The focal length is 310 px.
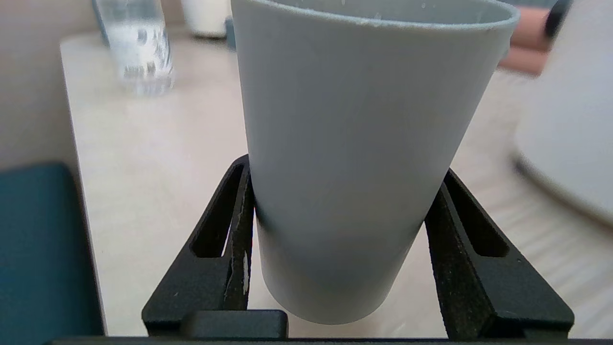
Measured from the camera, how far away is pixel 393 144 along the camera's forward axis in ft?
0.255

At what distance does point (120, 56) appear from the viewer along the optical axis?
1.399 ft

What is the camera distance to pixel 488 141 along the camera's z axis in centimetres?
33.0

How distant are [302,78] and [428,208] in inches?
2.69

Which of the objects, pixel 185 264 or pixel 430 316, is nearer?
pixel 185 264

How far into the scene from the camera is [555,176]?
23.3 cm

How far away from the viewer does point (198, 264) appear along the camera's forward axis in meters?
0.083

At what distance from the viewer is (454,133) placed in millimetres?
83

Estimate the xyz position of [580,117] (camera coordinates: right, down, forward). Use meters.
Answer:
(0.189, -0.041, 0.213)

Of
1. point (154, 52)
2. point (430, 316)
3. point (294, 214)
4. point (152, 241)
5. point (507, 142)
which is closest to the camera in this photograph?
point (294, 214)

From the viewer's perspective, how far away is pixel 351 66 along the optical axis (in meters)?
0.065

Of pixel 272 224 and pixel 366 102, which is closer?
pixel 366 102

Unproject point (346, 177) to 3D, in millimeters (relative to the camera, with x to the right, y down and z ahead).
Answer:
(11, 0, 85)

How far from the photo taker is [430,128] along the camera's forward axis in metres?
0.077

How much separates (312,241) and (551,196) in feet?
0.810

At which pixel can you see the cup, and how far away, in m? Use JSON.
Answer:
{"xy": [359, 143], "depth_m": 0.078}

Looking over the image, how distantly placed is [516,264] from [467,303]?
1.6 cm
